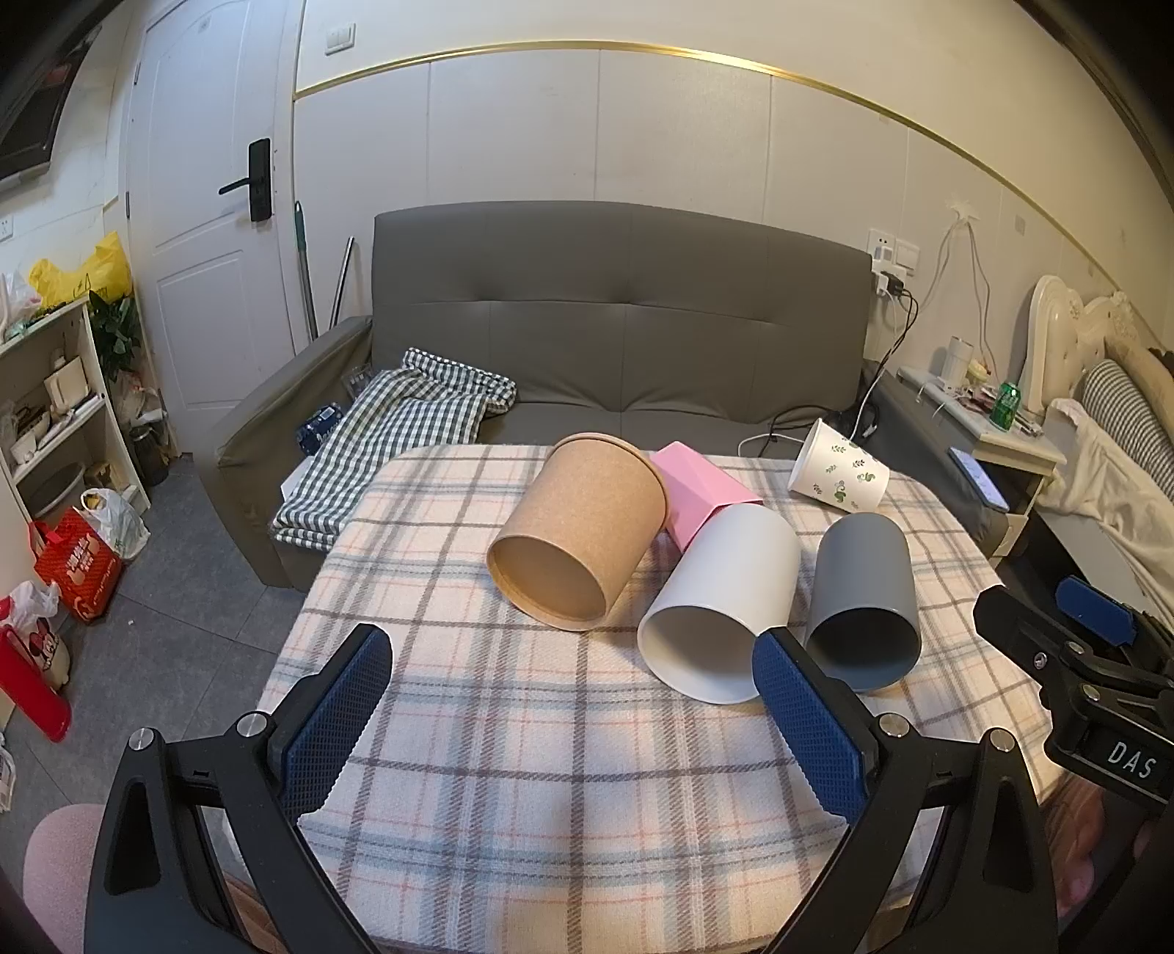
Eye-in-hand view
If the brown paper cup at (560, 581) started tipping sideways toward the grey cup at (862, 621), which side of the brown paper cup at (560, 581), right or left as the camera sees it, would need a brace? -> right
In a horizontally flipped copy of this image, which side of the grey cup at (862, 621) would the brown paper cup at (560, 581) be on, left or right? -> right
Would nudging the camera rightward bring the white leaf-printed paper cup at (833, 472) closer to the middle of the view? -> yes
